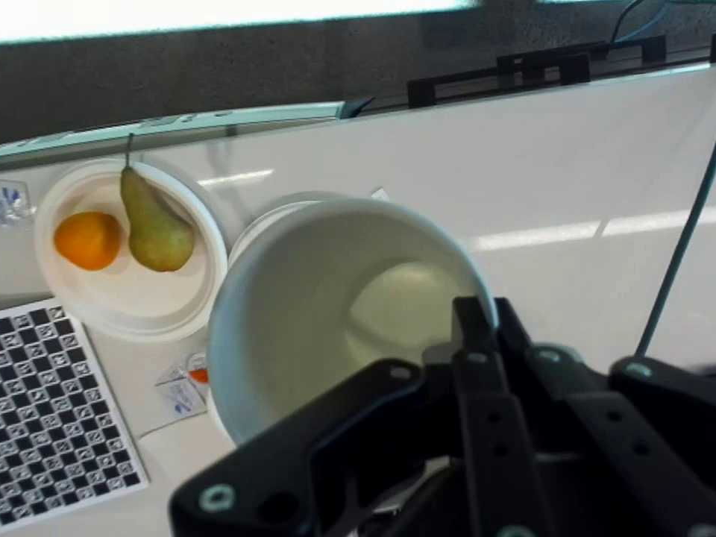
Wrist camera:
Tell me the distance from the viewpoint to the spot at (x=200, y=101). Reply in plain English.
Answer: Depth: 1.516 m.
Tell me the distance from the viewpoint to the spot at (x=111, y=69). Reply in plain English.
Answer: Depth: 1.511 m.
Tell me the distance from the viewpoint to the spot at (x=571, y=368). Reply in plain English.
Answer: Depth: 0.122 m.
Tell me the distance from the viewpoint to the spot at (x=6, y=282). Reply in plain English.
Answer: Depth: 0.678 m.
